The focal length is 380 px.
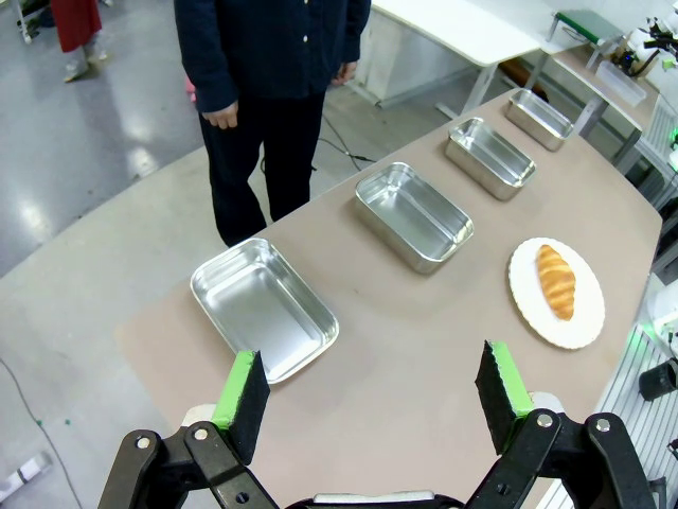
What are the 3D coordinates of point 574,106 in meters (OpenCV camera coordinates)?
(2.144, -1.394, 2.839)

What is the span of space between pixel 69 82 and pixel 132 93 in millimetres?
669

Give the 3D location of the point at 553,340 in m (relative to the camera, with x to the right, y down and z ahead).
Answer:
(0.352, 0.132, 0.553)

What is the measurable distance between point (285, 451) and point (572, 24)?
184.9cm

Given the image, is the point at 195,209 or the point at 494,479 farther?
the point at 195,209

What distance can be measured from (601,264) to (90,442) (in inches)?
63.76

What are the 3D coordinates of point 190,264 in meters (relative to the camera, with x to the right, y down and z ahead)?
(-0.627, 0.019, 1.540)

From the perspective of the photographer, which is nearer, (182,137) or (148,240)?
(148,240)

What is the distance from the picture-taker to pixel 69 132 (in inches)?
72.44

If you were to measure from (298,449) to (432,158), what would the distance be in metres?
0.587

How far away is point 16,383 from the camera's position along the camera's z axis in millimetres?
1103

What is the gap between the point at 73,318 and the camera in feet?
4.303

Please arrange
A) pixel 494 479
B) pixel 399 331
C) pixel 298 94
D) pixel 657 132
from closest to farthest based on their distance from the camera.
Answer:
pixel 494 479 → pixel 399 331 → pixel 298 94 → pixel 657 132

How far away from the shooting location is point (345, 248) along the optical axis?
59.7cm

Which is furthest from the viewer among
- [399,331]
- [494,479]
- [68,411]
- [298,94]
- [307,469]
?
[68,411]

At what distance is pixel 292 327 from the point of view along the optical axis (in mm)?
512

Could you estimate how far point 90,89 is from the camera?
81.06 inches

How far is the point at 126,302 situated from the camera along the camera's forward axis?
1.396 metres

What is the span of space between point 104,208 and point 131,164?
302mm

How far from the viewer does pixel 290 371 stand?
1.467ft

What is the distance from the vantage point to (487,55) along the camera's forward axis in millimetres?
1103

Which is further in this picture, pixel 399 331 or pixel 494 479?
pixel 399 331

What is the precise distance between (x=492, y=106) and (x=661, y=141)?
1.523 m
